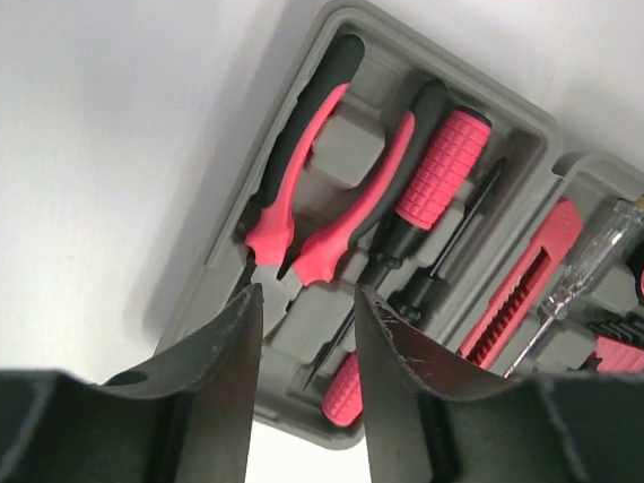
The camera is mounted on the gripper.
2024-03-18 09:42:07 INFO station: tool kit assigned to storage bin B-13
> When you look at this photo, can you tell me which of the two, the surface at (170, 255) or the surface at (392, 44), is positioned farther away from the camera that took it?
The surface at (170, 255).
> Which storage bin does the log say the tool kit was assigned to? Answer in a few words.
Bin B-13
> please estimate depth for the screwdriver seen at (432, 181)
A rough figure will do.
I'd estimate 227 millimetres.
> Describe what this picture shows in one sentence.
A dark two-fingered gripper is above a grey tool case on a white surface, with red and black hand tools sitting in its moulded slots.
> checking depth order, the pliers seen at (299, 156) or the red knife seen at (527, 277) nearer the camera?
The pliers is nearer the lens.
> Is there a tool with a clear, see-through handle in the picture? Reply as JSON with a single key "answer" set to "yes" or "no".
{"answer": "yes"}
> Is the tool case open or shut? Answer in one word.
Open
